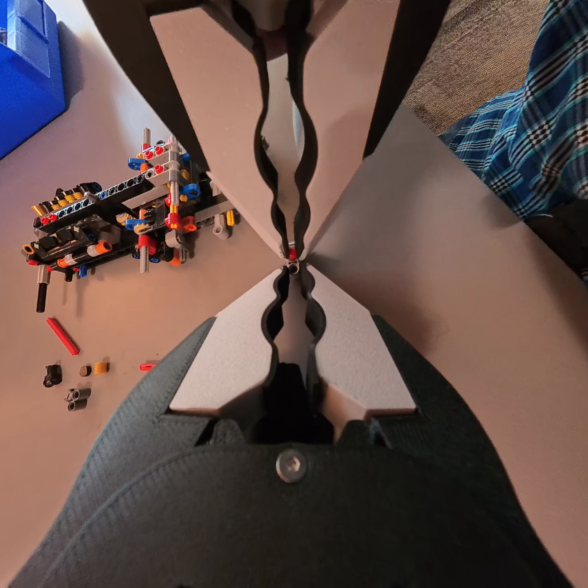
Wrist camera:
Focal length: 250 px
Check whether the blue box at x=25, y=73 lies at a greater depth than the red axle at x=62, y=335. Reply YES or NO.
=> YES
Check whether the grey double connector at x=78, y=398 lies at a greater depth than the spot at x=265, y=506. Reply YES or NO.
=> YES
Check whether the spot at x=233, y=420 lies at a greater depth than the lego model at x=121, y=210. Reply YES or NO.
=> NO
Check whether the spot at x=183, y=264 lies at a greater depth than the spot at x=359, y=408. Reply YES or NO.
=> YES
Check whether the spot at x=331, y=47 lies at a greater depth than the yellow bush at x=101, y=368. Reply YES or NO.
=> NO
